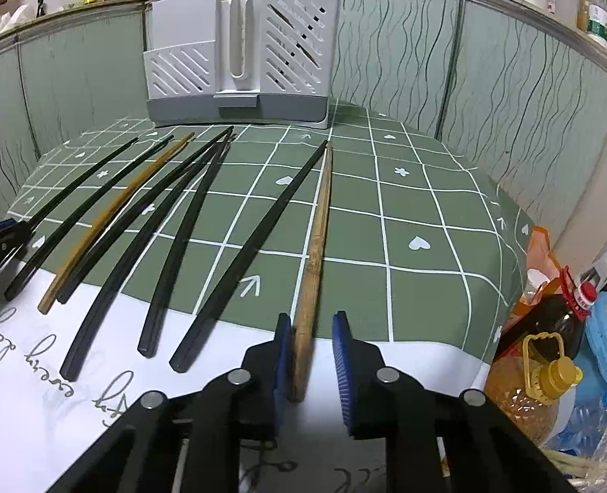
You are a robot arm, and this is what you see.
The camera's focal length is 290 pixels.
[request] From this vantage point, how far off is the surface at (428, 400) in inches?
[reply] 2.5
[request] Is the surface at (130, 130) nearer to the point the photo was taken from than the surface at (335, 103)?
[reply] yes
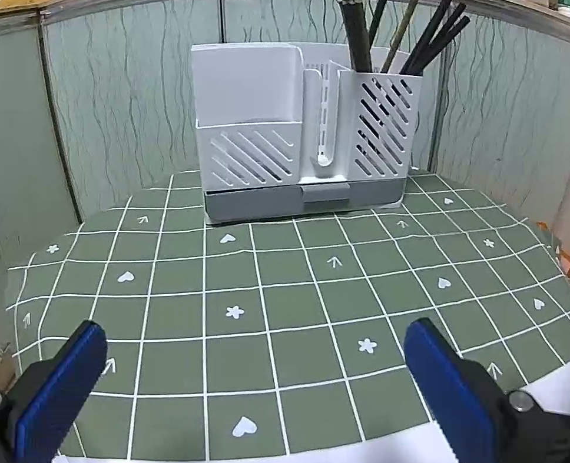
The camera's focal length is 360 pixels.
[request] From this vantage point, how far off is the surface at (74, 392) in inches?
[reply] 3.1
[request] Is the surface at (509, 349) nearer to the point the photo was taken from than the surface at (447, 255)?
[reply] yes
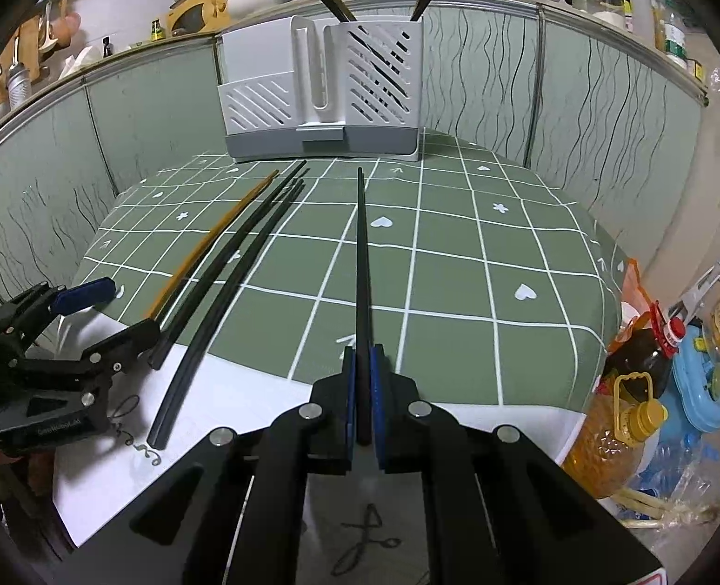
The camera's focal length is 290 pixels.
[request] From this vantage point, how far off is the surface at (557, 315) in inches?
[reply] 5.4
[request] Is the surface at (535, 140) nearer to the point the photo was taken from than the surface at (458, 166)?
[reply] no
